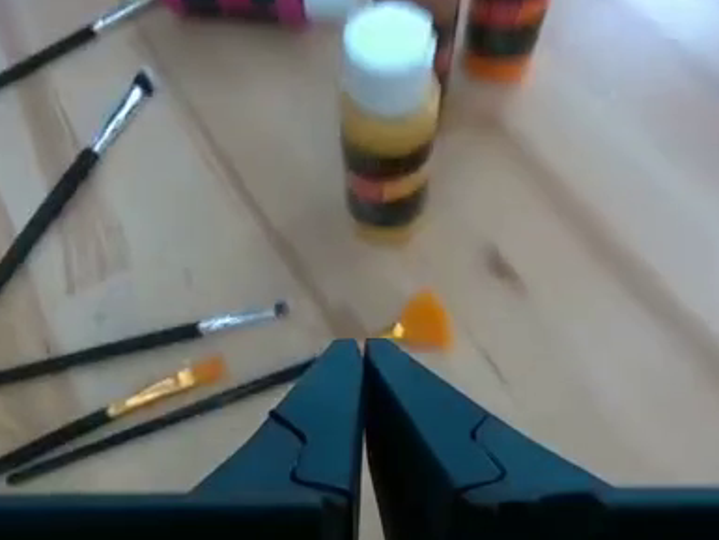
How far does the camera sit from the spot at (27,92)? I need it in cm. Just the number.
30.4

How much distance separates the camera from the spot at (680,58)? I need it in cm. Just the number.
29.8

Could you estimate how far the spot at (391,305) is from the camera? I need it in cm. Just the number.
24.7

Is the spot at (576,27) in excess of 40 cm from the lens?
No.

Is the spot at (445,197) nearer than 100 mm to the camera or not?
No.

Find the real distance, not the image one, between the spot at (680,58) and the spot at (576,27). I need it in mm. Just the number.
51

